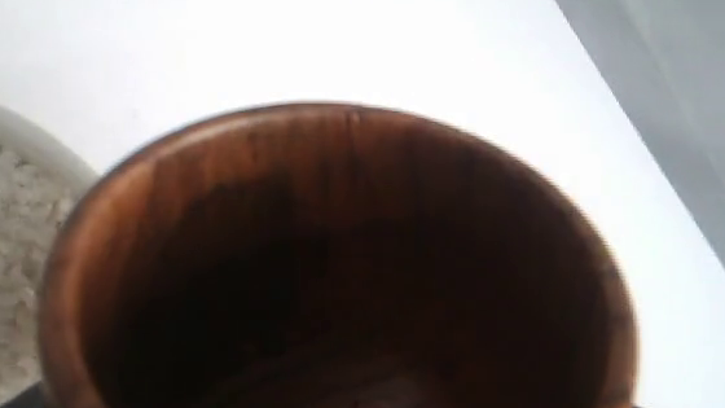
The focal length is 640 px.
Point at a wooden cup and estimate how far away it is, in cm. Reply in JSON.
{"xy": [338, 337], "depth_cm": 12.2}
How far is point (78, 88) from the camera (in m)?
0.233
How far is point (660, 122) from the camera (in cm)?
54.9
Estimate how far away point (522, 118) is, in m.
0.360
